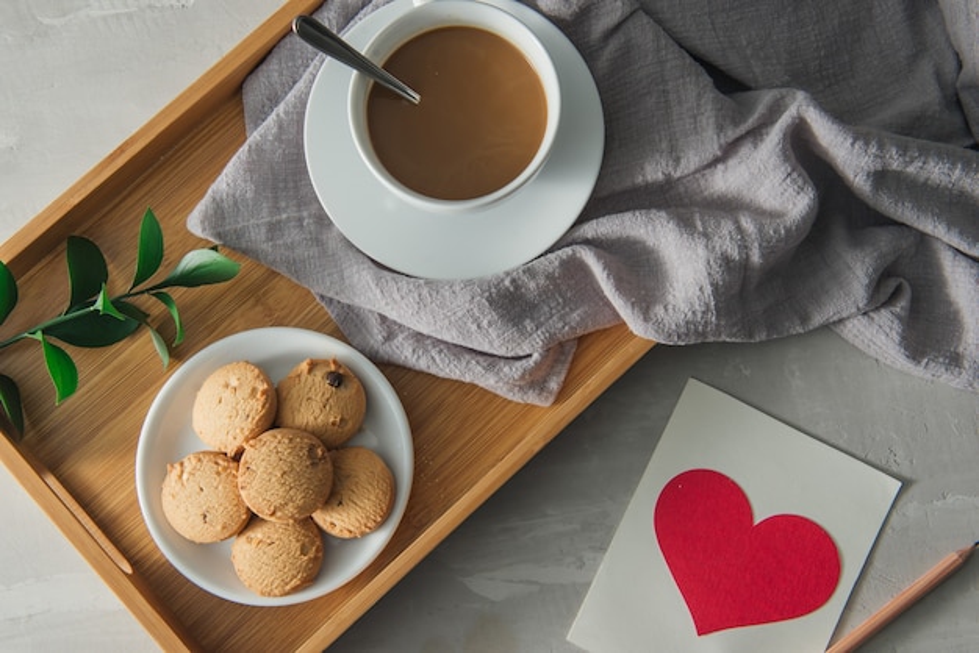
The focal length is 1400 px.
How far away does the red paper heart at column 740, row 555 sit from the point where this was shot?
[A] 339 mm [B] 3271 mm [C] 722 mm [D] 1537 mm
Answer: C
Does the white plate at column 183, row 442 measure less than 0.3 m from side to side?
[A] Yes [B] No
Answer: A
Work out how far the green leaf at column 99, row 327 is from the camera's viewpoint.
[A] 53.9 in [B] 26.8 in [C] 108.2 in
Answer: B
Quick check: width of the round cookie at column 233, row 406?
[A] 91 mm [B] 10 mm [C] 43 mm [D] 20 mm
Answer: C
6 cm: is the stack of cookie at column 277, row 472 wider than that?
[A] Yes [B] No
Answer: A
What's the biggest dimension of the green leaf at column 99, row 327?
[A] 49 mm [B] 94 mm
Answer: A
